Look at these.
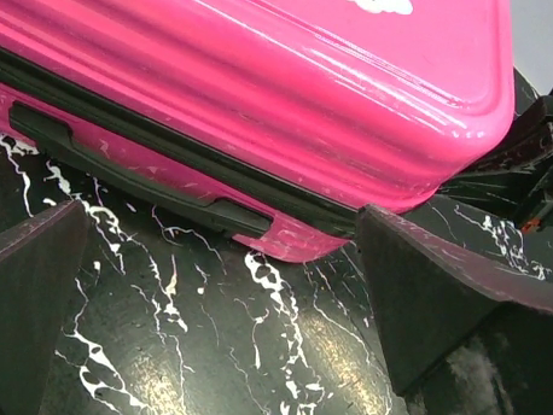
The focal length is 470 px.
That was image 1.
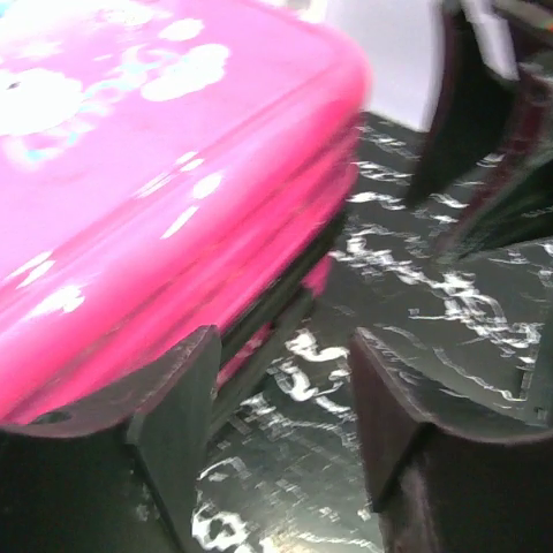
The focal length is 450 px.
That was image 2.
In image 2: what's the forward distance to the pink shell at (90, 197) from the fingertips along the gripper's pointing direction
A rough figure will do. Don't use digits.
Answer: Six centimetres.
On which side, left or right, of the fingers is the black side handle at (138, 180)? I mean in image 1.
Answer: Left.
